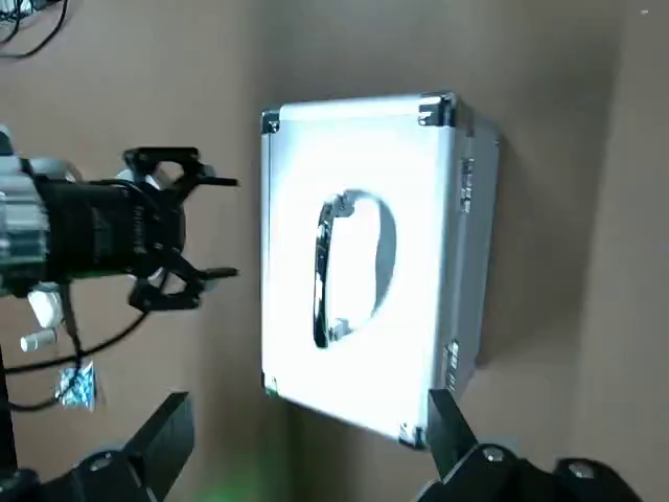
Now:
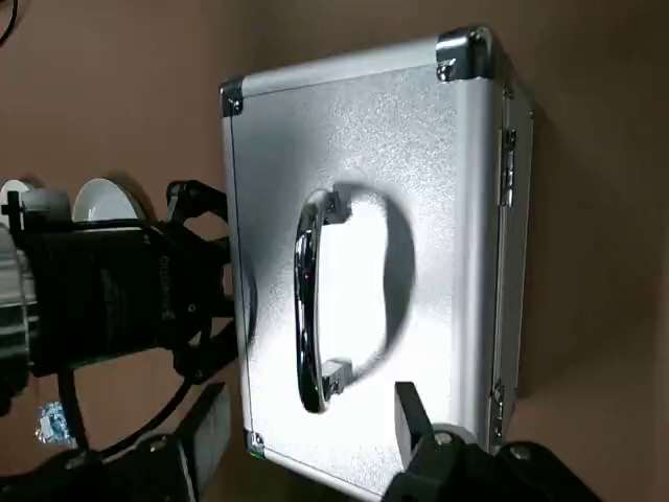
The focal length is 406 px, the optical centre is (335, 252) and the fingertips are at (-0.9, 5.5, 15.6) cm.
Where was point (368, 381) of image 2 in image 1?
[360, 334]
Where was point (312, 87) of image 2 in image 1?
[331, 120]
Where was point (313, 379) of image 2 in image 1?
[322, 325]
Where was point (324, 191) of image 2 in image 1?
[337, 195]
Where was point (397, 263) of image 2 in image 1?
[385, 249]
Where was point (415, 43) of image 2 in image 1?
[405, 97]
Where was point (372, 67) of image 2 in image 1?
[375, 111]
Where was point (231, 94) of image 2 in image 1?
[271, 118]
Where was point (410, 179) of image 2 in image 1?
[397, 190]
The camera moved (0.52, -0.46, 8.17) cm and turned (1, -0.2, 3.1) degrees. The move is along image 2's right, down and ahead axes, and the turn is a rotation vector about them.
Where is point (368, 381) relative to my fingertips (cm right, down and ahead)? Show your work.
In image 1: (360, 334)
Lens distortion: small
Without the rotation = (360, 334) rotated by (-1, 0.2, -3.1) degrees = (366, 340)
Parallax in y = 340 - 381 = -41 px
Pixels from centre = 340 - 252 = 88 px
Depth = (focal length * move down - pixels from centre * move ahead) / parallax = (406 * (-0.46) - 88 * 8.17) / (-41) = (-186.76 - 718.96) / (-41) = -905.72 / (-41) = 22.1 cm
Right of the camera = (x - centre x) * depth / focal length = (368 - 335) * 22.1 / 406 = 1.8 cm
Down from the camera = (y - centre y) * depth / focal length = (381 - 252) * 22.1 / 406 = 7.0 cm
From the fingertips = (right, down, depth) - fingertips = (1.8, 7.0, 22.1) - (-0.9, 5.5, 15.6) = (2.7, 1.5, 6.5) cm
Would closing now pinch that exact spot? no
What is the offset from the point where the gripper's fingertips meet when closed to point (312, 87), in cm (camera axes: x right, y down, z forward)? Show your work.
In image 1: (331, 120)
Lens distortion: small
Without the rotation = (331, 120) rotated by (-1, 0.2, -3.1) degrees = (326, 128)
Parallax in y = 128 - 87 = 41 px
Pixels from centre = 128 - 252 = -124 px
Depth = (focal length * move down - pixels from centre * move ahead) / parallax = (406 * (-0.46) - (-124) * 8.17) / 41 = (-186.76 - (-1013.08)) / 41 = 826.32 / 41 = 20.2 cm
Right of the camera = (x - centre x) * depth / focal length = (312 - 335) * 20.2 / 406 = -1.1 cm
Down from the camera = (y - centre y) * depth / focal length = (87 - 252) * 20.2 / 406 = -8.2 cm
From the fingertips = (right, down, depth) - fingertips = (-1.1, -8.2, 20.2) - (-0.9, 5.5, 15.6) = (-0.2, -13.7, 4.6) cm
Would closing now pinch that exact spot? no
